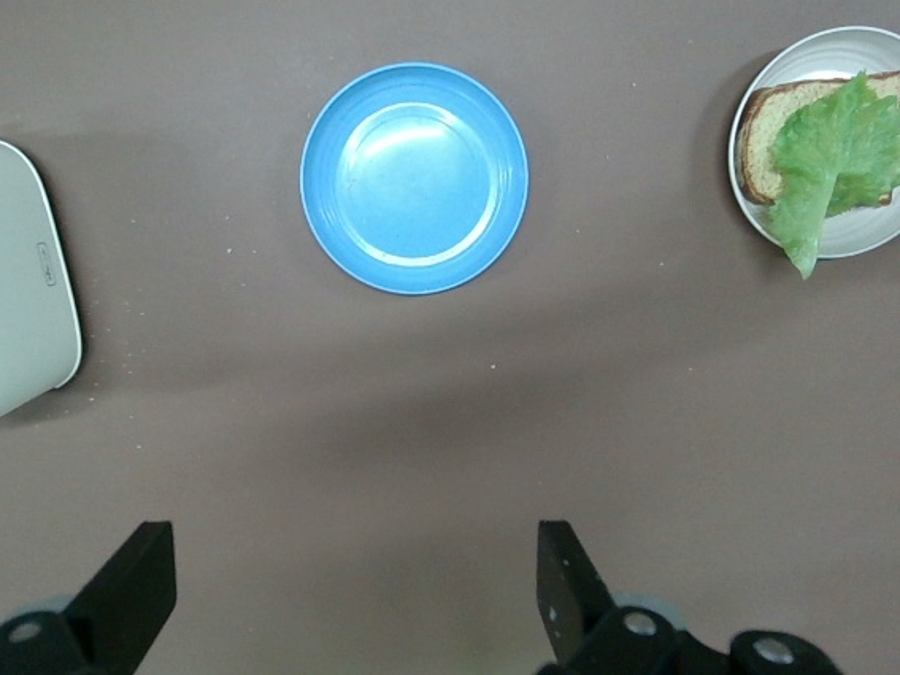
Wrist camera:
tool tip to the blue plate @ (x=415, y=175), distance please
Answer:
42.7 centimetres
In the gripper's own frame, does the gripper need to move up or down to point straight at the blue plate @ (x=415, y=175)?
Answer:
up
